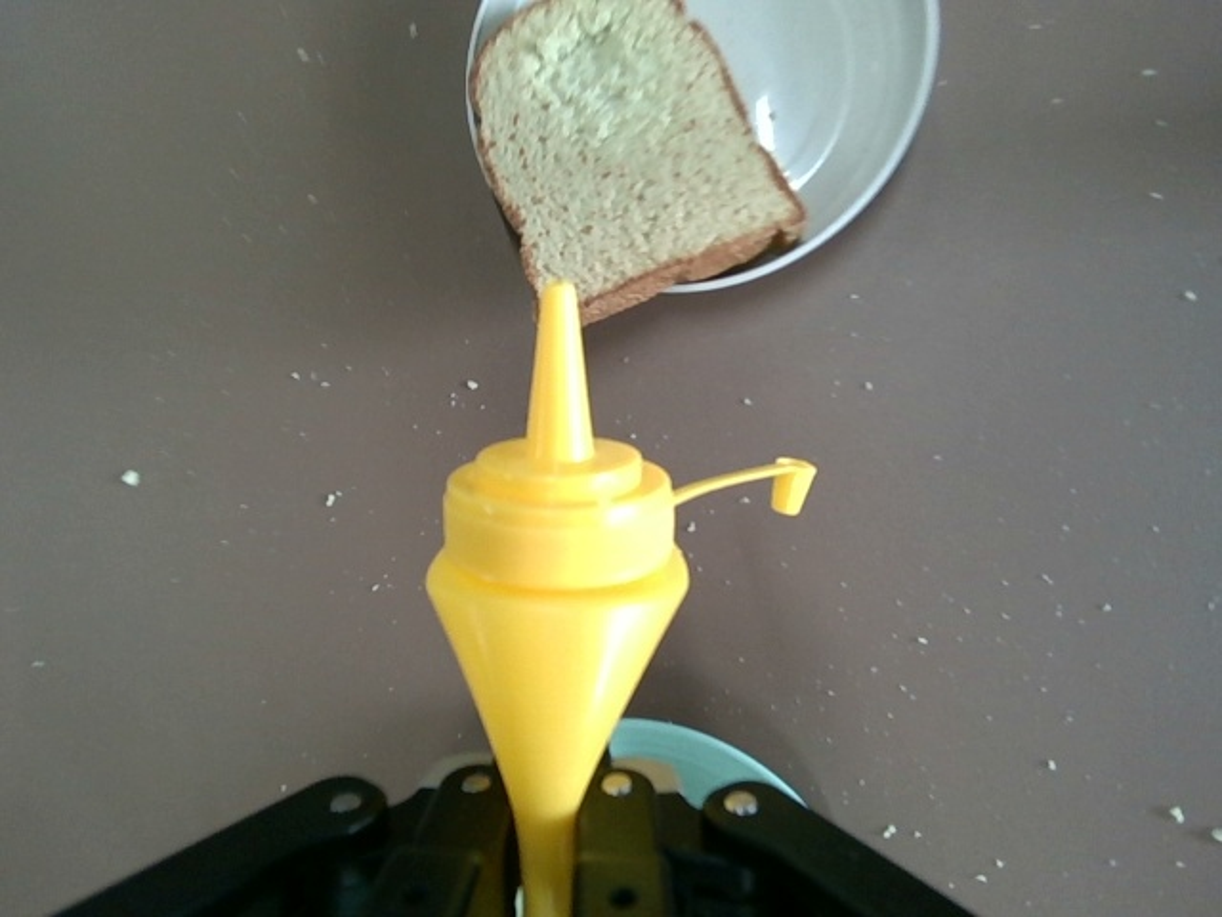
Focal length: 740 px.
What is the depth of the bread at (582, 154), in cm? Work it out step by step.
Actual size ≈ 10.7 cm
Edge pixels: (493, 192), (735, 92)
Size in the image = √((735 - 493)² + (192 - 92)²) = 262 px
Distance = focal length × actual size / size in the image = 740 × 10.7 / 262 = 30.2 cm
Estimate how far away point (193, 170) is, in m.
0.394
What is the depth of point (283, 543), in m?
0.379
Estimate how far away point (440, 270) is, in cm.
36.1
